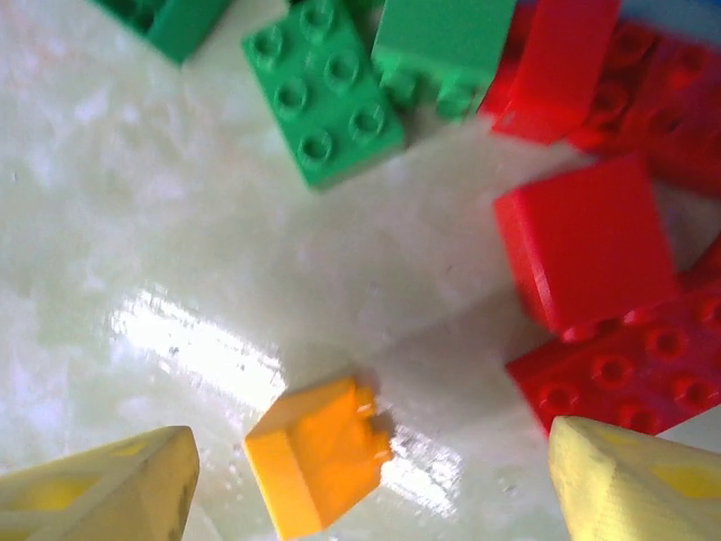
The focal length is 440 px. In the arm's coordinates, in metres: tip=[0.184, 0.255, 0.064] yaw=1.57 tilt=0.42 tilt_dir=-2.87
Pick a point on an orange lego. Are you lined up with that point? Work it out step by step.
Orange lego: at (318, 454)
Spot straight below the gripper: (390, 373)
Gap right in the picture: about -0.019 m
Gap up in the picture: about -0.016 m
Picture right, in the arm's axes = (cos(yaw), sin(yaw)) = (cos(1.57), sin(1.57)) = (0.001, 1.000)
Picture up, in the arm's axes = (-sin(yaw), cos(yaw)) = (-1.000, 0.001)
Move = gap right * picture right + gap up * picture up = -0.019 * (0.001, 1.000) + (-0.016) * (-1.000, 0.001) = (0.016, -0.019) m
Target = tip + move = (0.184, 0.255) + (0.016, -0.019) = (0.200, 0.236) m
Distance to move = sqrt(0.016^2 + (-0.019)^2) = 0.025 m
Lined up (within 0.02 m)? 0.025 >= 0.02, so no
